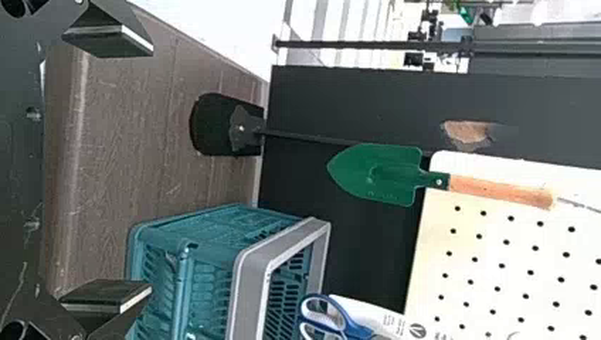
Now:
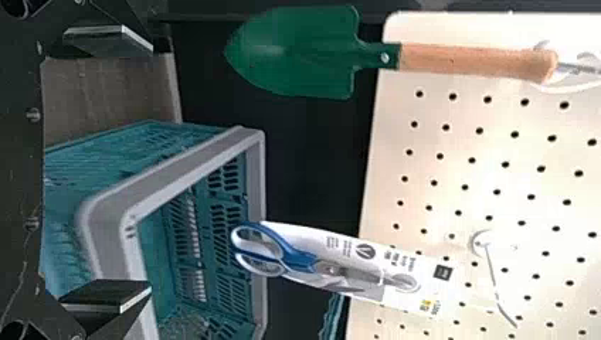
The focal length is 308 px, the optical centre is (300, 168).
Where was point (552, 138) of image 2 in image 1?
[566, 254]
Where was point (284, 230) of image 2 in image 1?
[347, 303]
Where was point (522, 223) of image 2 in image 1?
[551, 328]
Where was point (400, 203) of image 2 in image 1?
[441, 297]
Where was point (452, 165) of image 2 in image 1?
[485, 268]
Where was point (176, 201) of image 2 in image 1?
hidden
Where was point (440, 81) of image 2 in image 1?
[473, 201]
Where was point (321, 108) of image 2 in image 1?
[375, 210]
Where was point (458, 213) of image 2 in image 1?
[493, 312]
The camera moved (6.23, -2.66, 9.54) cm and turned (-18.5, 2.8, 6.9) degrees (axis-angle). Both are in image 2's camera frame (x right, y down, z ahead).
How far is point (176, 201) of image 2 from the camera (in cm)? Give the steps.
Same point in image 1: hidden, so can't triangulate
Estimated depth ≈ 41.0 cm
